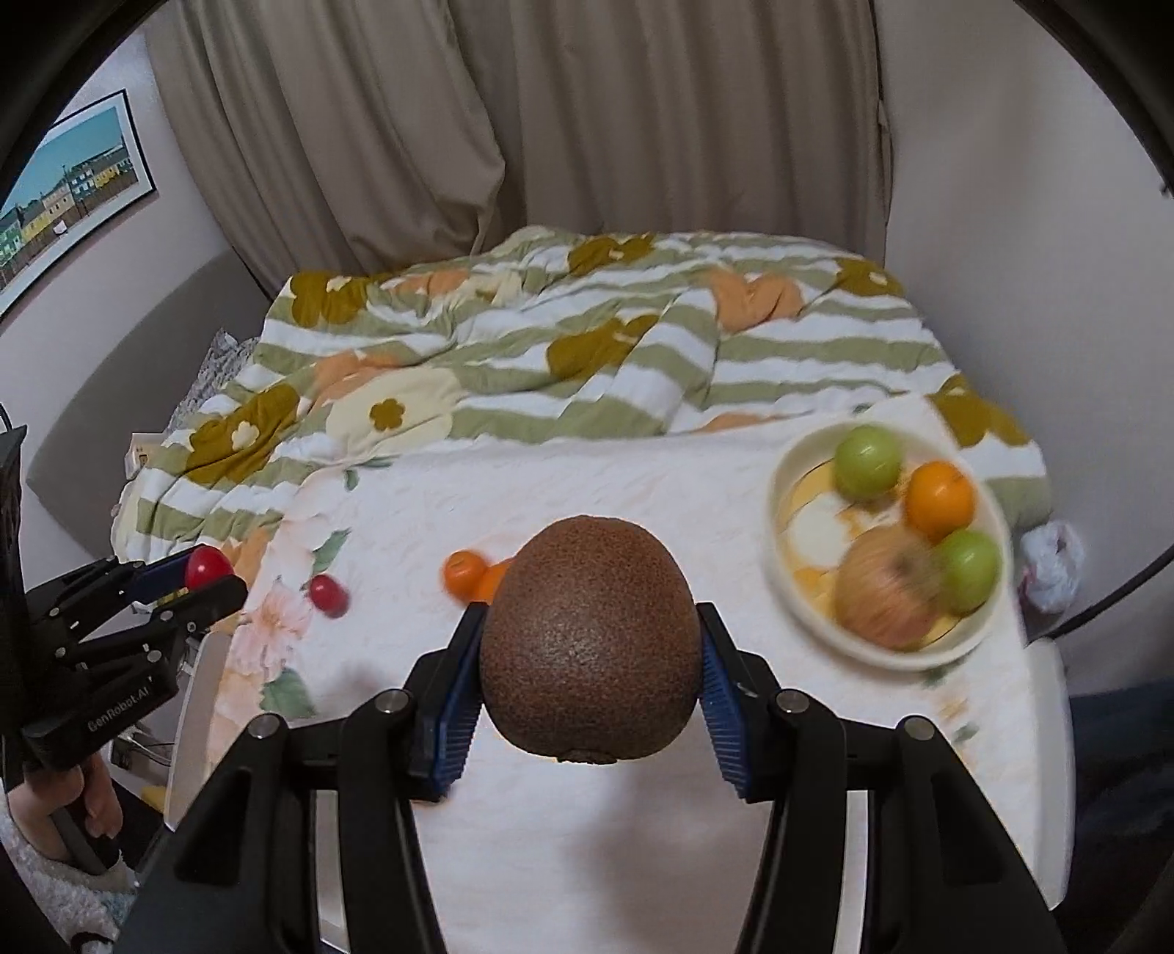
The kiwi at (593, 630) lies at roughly 9 cm from the camera.
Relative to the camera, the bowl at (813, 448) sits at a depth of 31 cm.
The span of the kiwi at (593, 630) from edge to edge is 5 cm.
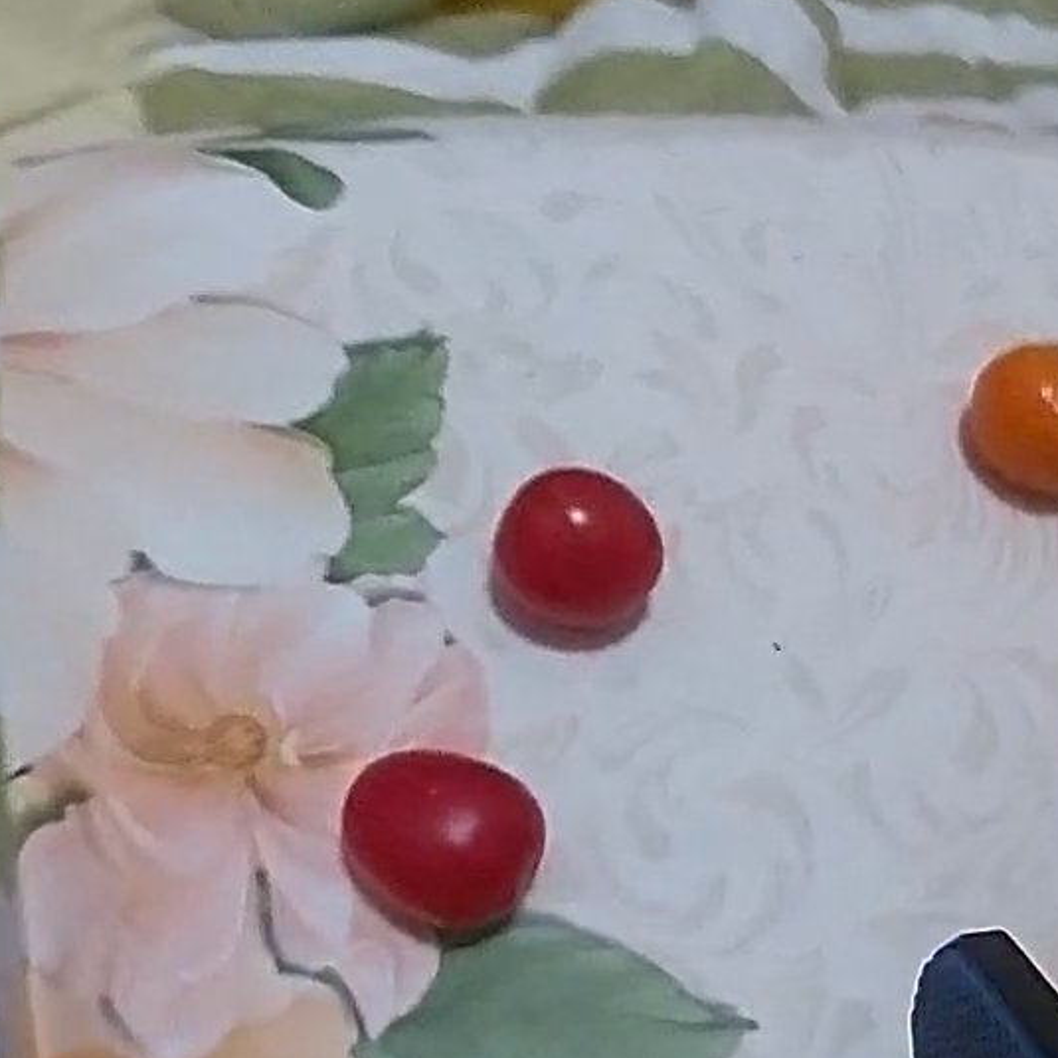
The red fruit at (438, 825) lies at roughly 20 cm from the camera.
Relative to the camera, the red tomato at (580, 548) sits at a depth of 23 cm.
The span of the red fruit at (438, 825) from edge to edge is 3 cm.
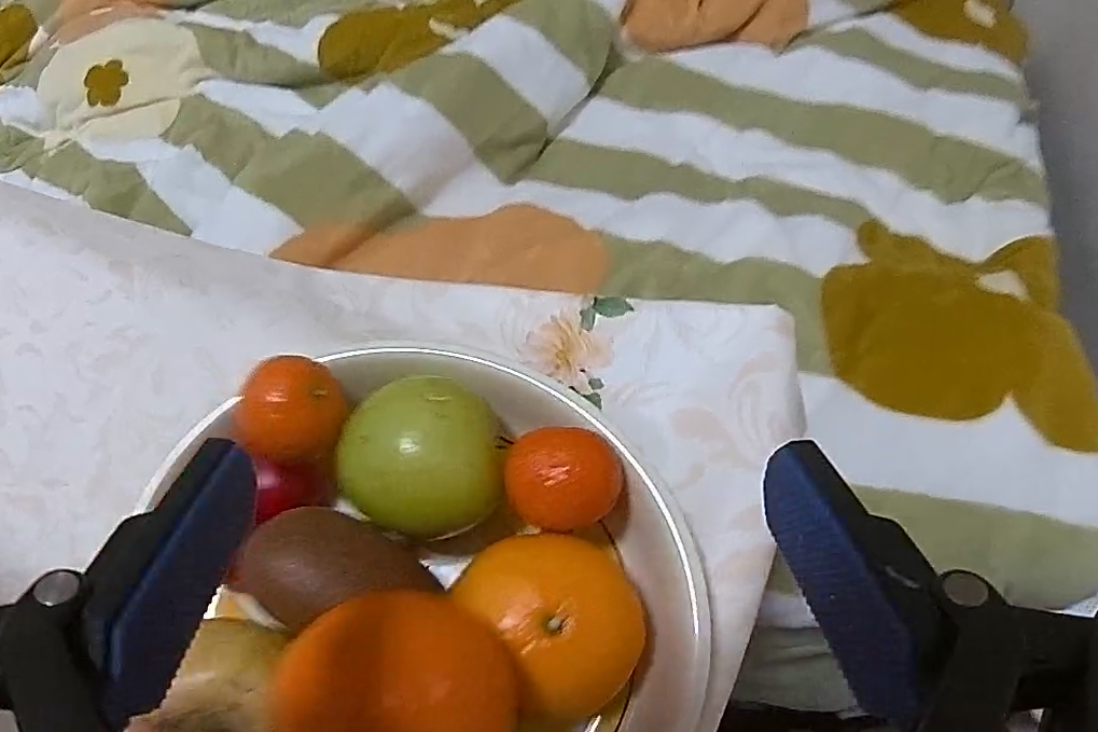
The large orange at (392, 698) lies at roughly 12 cm from the camera.
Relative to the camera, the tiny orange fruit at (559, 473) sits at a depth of 18 cm.
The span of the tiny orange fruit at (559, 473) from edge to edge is 3 cm.
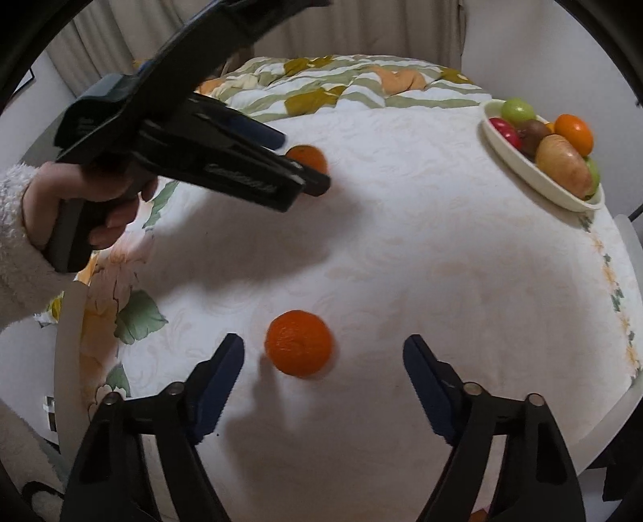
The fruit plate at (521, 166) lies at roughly 16 cm from the camera.
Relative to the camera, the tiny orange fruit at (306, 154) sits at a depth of 18 cm.
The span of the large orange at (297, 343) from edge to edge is 3 cm.
